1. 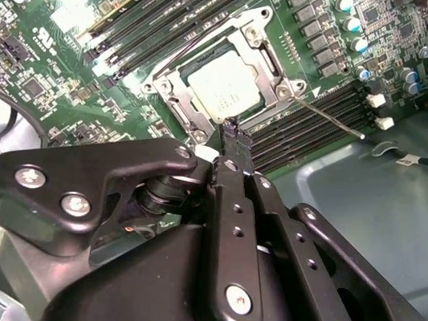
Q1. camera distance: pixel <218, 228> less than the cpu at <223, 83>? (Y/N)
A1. Y

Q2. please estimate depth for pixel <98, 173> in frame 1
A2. 83 mm

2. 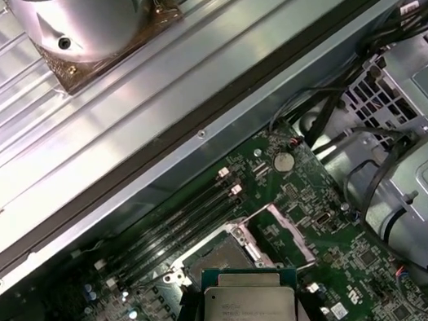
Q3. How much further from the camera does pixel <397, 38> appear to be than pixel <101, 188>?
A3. 67 mm

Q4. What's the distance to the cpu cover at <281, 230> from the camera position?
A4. 314 mm

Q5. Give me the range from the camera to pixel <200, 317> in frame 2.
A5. 136 mm

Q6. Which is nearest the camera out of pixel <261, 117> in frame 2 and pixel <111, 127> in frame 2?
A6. pixel <261, 117> in frame 2

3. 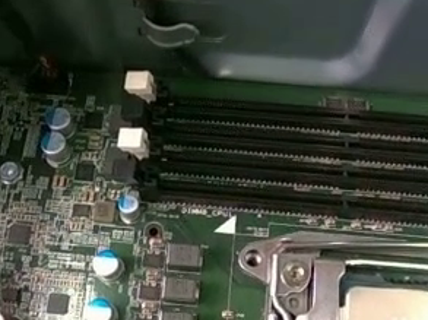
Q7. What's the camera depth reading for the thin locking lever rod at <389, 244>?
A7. 177 mm

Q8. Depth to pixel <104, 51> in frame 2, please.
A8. 357 mm

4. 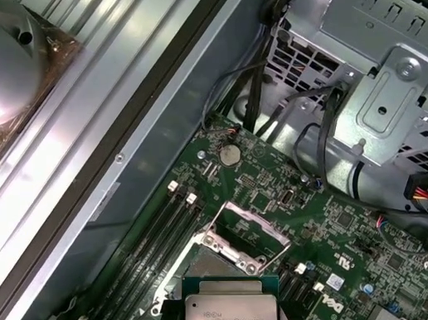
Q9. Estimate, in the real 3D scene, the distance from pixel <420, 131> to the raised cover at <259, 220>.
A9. 151 mm

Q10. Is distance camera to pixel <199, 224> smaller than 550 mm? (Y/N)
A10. Y

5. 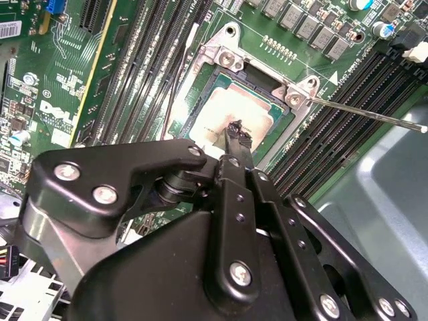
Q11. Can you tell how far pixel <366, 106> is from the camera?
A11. 161 mm

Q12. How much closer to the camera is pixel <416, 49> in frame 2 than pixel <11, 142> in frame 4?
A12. 101 mm

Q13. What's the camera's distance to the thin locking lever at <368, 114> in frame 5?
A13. 114 mm

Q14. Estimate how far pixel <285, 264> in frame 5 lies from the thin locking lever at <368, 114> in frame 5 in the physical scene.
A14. 76 mm

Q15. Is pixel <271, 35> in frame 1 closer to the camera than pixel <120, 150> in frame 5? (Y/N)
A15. N

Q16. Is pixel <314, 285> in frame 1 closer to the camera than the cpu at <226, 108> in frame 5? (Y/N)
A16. Y

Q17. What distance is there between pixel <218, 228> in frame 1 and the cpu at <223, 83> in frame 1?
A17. 156 mm

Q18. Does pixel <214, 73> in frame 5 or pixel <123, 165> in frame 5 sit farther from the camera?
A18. pixel <214, 73> in frame 5

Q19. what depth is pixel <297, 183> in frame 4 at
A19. 313 mm

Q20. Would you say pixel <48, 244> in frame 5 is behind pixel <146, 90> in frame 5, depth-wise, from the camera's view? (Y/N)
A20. N

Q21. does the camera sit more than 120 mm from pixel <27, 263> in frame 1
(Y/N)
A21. N

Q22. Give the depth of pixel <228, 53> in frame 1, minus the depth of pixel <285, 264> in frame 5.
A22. 131 mm

